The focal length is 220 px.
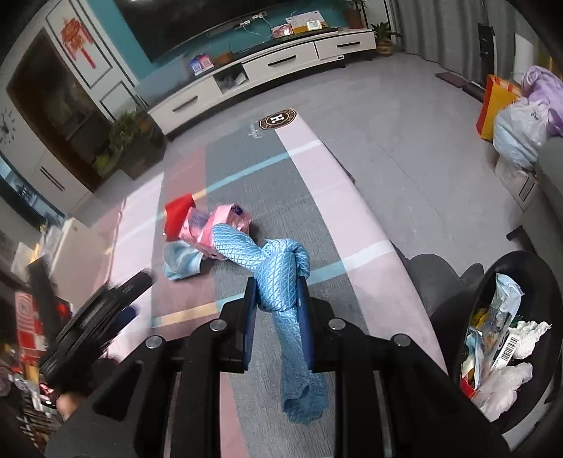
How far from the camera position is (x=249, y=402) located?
6.80 inches

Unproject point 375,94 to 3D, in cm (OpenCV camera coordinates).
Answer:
(62.0, -86.5, 109.8)

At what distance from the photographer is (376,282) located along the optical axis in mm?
201

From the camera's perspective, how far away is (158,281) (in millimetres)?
296

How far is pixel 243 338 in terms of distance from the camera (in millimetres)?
74

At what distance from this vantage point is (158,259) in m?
0.320

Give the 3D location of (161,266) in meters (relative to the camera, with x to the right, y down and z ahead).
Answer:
(-0.189, 0.059, 0.310)

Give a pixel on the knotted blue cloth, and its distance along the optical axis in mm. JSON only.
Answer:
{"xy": [282, 278], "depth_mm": 120}

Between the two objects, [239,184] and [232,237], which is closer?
[232,237]

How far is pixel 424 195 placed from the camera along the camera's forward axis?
66.3cm

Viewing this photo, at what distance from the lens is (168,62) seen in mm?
1268

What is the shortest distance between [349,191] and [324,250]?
87 millimetres

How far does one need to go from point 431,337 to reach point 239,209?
0.245 meters

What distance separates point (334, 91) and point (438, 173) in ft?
3.119

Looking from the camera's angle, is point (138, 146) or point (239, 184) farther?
point (138, 146)

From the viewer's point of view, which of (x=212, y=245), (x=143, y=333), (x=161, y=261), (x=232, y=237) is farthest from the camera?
(x=161, y=261)

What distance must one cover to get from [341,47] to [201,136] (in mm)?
1389

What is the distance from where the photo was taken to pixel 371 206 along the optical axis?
0.713 m
